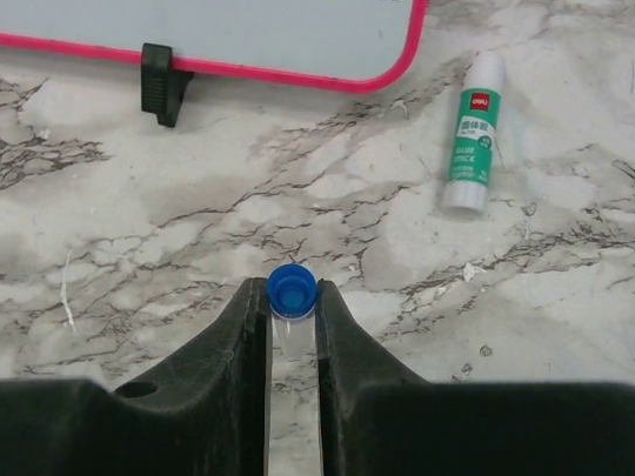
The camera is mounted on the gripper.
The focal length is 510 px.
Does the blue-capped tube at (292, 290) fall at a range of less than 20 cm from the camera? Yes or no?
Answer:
Yes
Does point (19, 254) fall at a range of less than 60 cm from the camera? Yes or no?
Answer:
Yes
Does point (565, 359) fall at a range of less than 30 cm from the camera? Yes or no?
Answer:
Yes
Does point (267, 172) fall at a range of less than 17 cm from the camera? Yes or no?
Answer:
No
